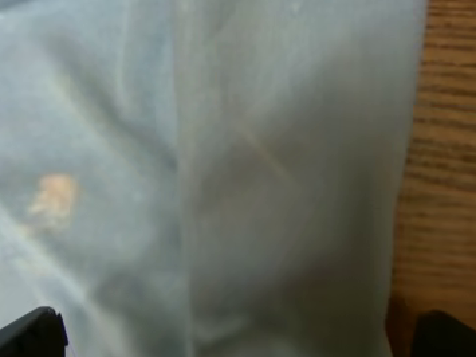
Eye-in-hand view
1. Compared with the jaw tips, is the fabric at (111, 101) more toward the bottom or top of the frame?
Top.
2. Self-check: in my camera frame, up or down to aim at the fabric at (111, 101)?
Up.
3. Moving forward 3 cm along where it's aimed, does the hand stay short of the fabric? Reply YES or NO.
YES.
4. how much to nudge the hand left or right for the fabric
Left 4.0 cm.
